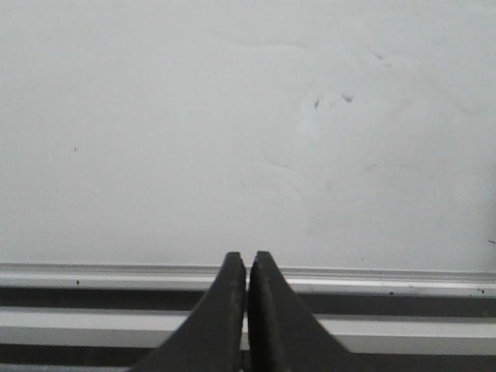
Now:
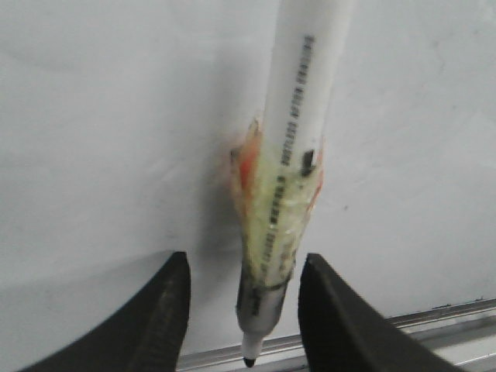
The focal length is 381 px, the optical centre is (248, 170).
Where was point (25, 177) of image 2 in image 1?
[453, 158]
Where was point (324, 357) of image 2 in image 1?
on the gripper
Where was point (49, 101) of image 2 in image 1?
[471, 128]
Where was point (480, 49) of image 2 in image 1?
out of view
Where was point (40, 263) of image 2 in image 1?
[445, 198]
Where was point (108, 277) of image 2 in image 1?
[470, 209]
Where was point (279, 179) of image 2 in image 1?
out of view
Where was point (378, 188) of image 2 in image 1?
out of view
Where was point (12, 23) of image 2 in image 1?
[467, 101]
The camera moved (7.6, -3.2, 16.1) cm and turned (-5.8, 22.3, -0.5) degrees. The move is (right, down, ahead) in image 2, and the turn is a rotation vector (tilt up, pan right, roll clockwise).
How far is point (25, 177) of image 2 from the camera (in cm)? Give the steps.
Same point in image 1: (453, 158)
Lens distortion: small
Without the rotation = (453, 158) rotated by (5.8, -22.3, 0.5) degrees = (289, 123)
Parallax in x = 289 - 25 = 264 px
Pixels from centre = 289 - 248 = 41 px
Depth = (focal length × move right - pixels from centre × move ahead) / parallax = (381 × 7.6 - 41 × 16.1) / 264 = (2895.6 - 660.1) / 264 = 2235.5 / 264 = 8.5 cm
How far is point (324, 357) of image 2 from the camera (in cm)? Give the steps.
Same point in image 1: it moves with the camera, so can't triangulate
Depth by eye ≈ 8.9 cm
